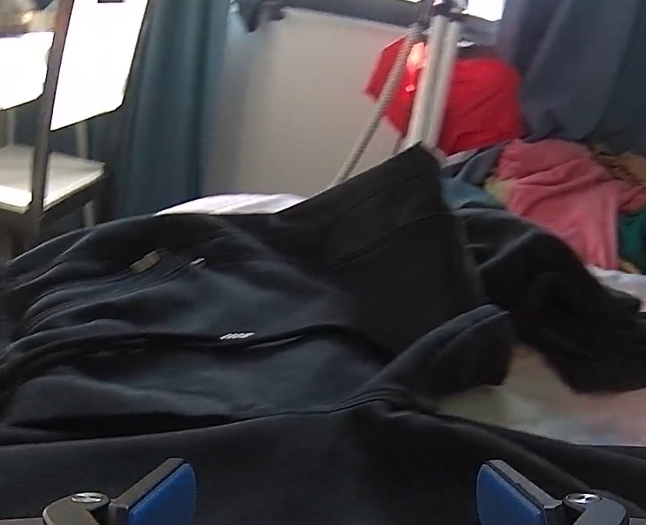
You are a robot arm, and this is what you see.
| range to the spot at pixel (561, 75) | 1.578 metres |
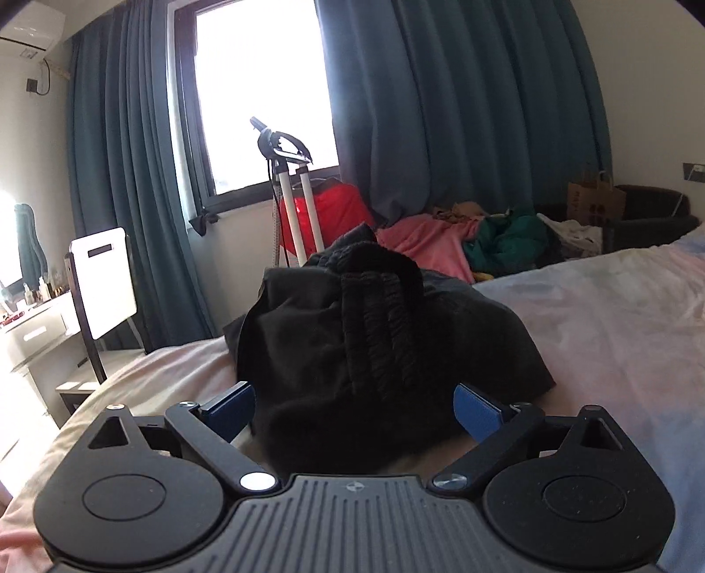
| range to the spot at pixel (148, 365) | 0.395 metres |
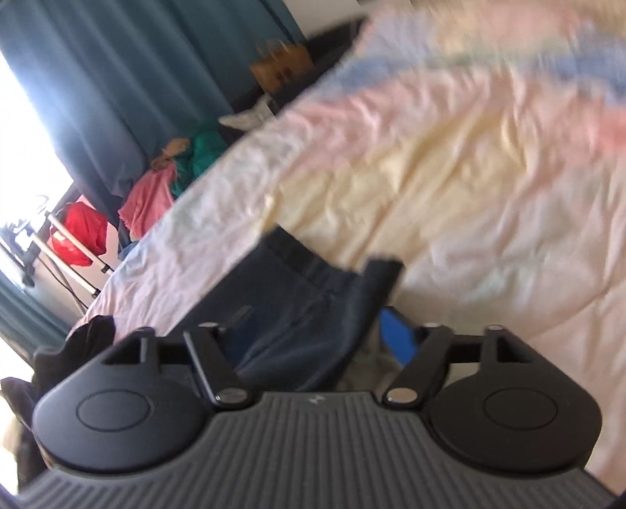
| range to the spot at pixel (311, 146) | 0.482 metres |
